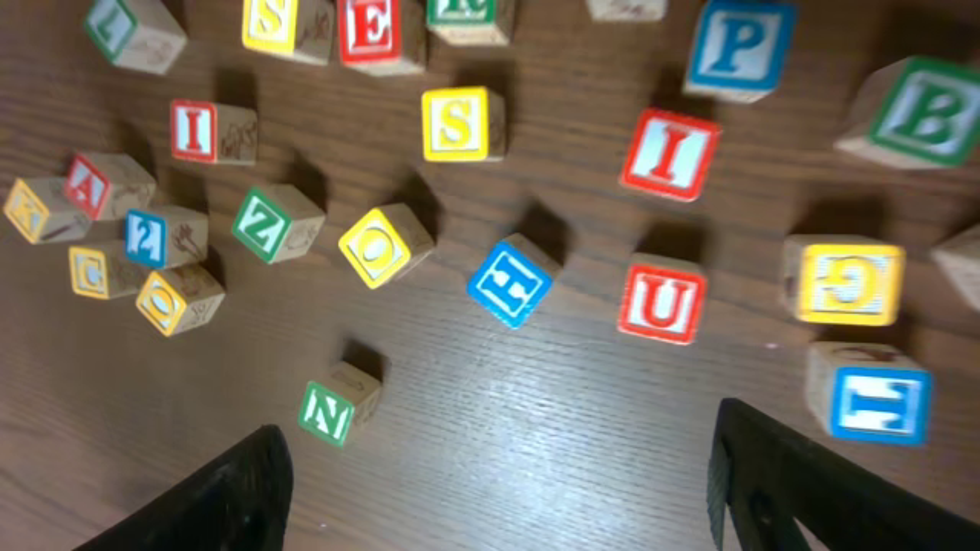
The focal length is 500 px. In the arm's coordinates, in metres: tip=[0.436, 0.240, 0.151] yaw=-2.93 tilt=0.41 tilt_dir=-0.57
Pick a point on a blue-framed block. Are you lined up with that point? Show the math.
Blue-framed block: at (509, 288)
Going straight down, the gripper lands at: (581, 301)
Gap right in the picture ~ -0.028 m
Gap up in the picture ~ 0.010 m
Picture right, in the arm's axes = (cos(yaw), sin(yaw)) = (cos(-2.93), sin(-2.93)) = (-0.978, -0.210)
Picture up, in the arm's axes = (-sin(yaw), cos(yaw)) = (0.210, -0.978)
Move = gap right * picture right + gap up * picture up = -0.028 * (-0.978, -0.210) + 0.010 * (0.210, -0.978) = (0.029, -0.004) m
New position = tip + move = (0.436, 0.240) + (0.029, -0.004) = (0.465, 0.236) m
Distance to move = sqrt(0.029**2 + (-0.004)**2) = 0.029 m
Lined up (within 0.02 m)? 0.029 >= 0.02, so no
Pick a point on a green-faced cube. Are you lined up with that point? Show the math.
Green-faced cube: at (280, 219)
Going straight down, the gripper lands at: (581, 301)
Gap right in the picture ~ -0.148 m
Gap up in the picture ~ 0.038 m
Picture right, in the arm's axes = (cos(yaw), sin(yaw)) = (cos(-2.93), sin(-2.93)) = (-0.978, -0.210)
Picture up, in the arm's axes = (-sin(yaw), cos(yaw)) = (0.210, -0.978)
Move = gap right * picture right + gap up * picture up = -0.148 * (-0.978, -0.210) + 0.038 * (0.210, -0.978) = (0.153, -0.006) m
New position = tip + move = (0.436, 0.240) + (0.153, -0.006) = (0.589, 0.234) m
Distance to move = sqrt(0.153**2 + (-0.006)**2) = 0.153 m
Lined up (within 0.02 m)? 0.153 >= 0.02, so no
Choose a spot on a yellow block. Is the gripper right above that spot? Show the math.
Yellow block: at (852, 273)
Going straight down, the gripper lands at: (581, 301)
Gap right in the picture ~ 0.102 m
Gap up in the picture ~ 0.023 m
Picture right, in the arm's axes = (cos(yaw), sin(yaw)) = (cos(-2.93), sin(-2.93)) = (-0.978, -0.210)
Picture up, in the arm's axes = (-sin(yaw), cos(yaw)) = (0.210, -0.978)
Move = gap right * picture right + gap up * picture up = 0.102 * (-0.978, -0.210) + 0.023 * (0.210, -0.978) = (-0.095, -0.044) m
New position = tip + move = (0.436, 0.240) + (-0.095, -0.044) = (0.341, 0.196) m
Distance to move = sqrt((-0.095)**2 + (-0.044)**2) = 0.105 m
Lined up (within 0.02 m)? 0.105 >= 0.02, so no
